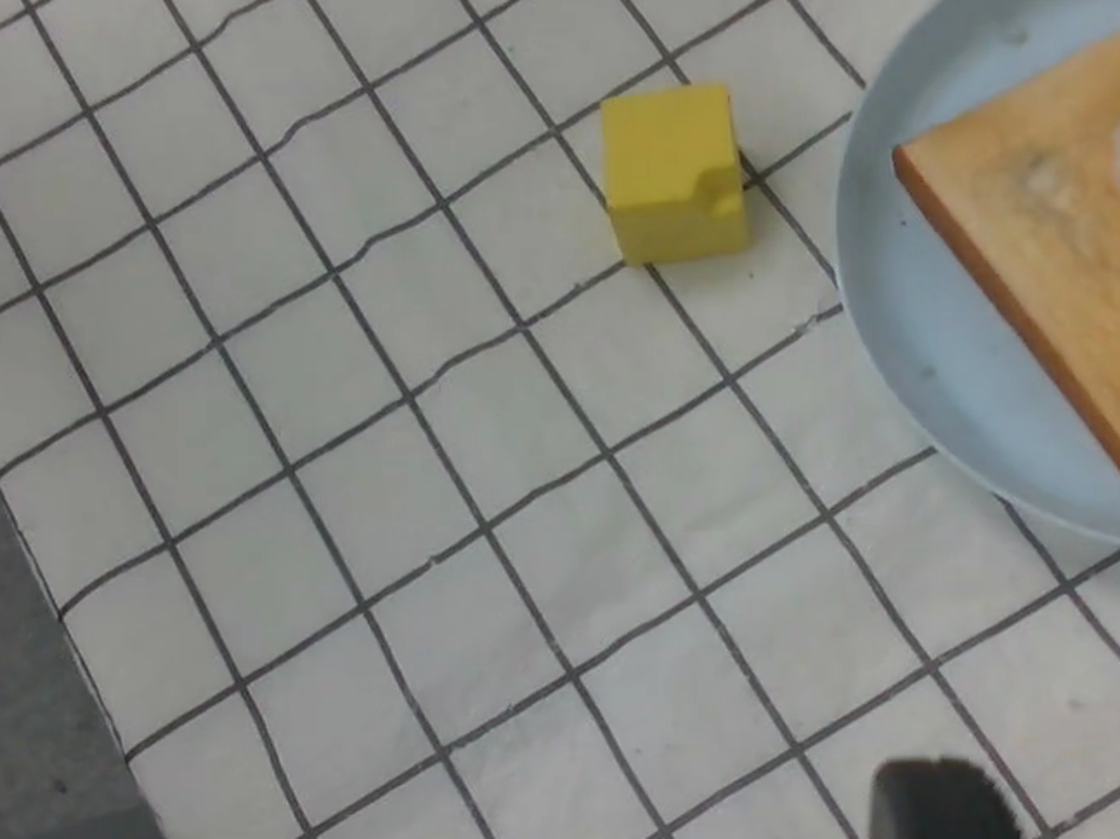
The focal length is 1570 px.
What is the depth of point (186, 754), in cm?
42.9
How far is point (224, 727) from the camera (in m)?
0.429
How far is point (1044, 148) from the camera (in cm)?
41.6
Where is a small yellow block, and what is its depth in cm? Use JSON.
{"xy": [670, 129], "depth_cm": 42.3}
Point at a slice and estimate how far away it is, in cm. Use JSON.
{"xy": [1008, 172], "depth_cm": 41.7}
